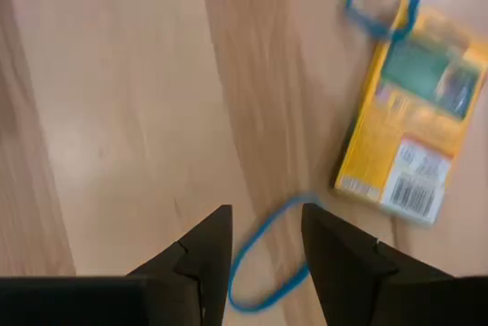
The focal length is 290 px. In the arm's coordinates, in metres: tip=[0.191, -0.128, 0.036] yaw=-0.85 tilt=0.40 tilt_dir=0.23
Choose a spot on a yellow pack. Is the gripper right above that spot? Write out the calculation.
Yellow pack: pixel (429, 67)
Going straight down, the gripper lands at: (246, 202)
Offset right in the picture ≈ 0.101 m
Offset up in the picture ≈ 0.074 m
Picture right, in the arm's axes = (cos(yaw), sin(yaw)) = (cos(-0.85), sin(-0.85)) = (0.660, -0.751)
Picture up, in the arm's axes = (-sin(yaw), cos(yaw)) = (0.751, 0.660)
Move = offset right × picture right + offset up × picture up = 0.101 × (0.660, -0.751) + 0.074 × (0.751, 0.660) = (0.122, -0.027) m
Target = tip + move = (0.191, -0.128) + (0.122, -0.027) = (0.313, -0.155) m
Distance to move = √(0.122² + (-0.027)²) = 0.125 m
Lined up (within 0.02 m)? 0.125 ≥ 0.02, so no
